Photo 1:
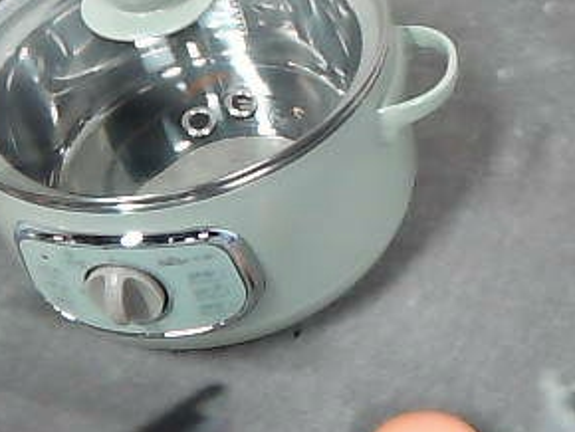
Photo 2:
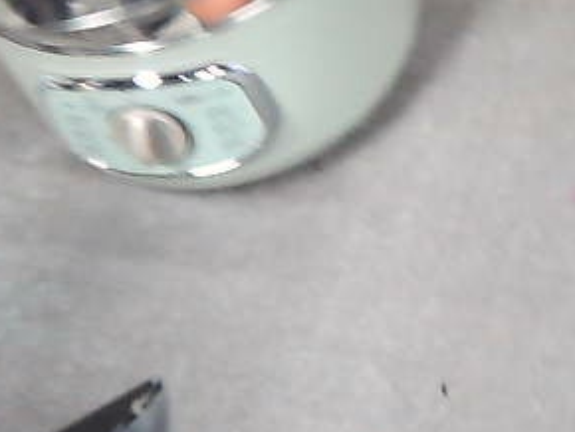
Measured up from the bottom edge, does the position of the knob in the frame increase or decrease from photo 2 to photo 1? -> decrease
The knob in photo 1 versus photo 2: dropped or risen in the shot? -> dropped
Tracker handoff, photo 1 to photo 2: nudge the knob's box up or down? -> up
